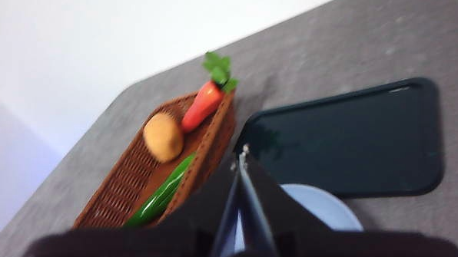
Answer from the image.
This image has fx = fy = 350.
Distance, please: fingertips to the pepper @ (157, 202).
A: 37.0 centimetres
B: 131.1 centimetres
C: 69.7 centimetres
A: 37.0 centimetres
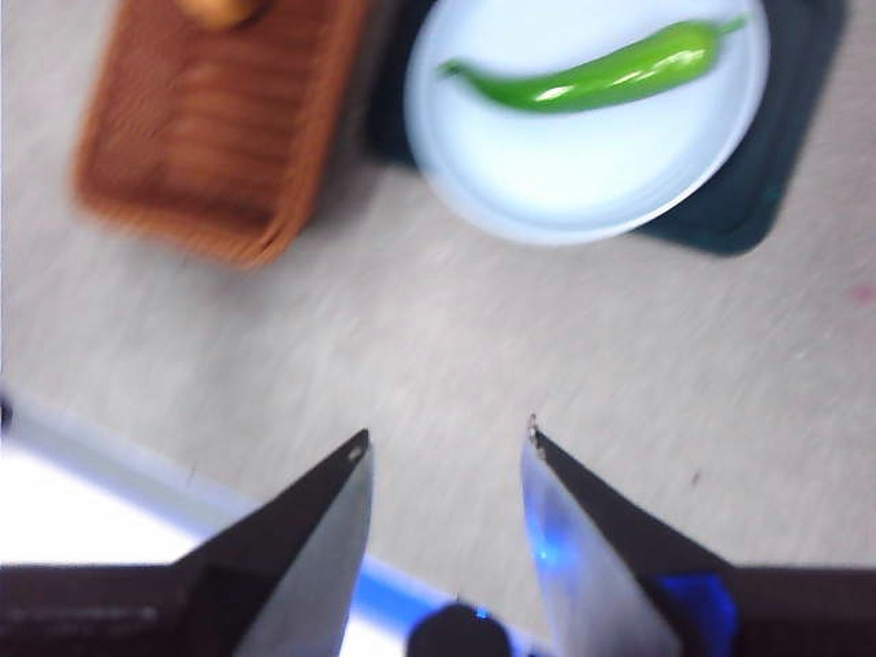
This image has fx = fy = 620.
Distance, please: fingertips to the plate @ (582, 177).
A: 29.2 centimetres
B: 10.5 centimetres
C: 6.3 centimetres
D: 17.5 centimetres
A: 29.2 centimetres
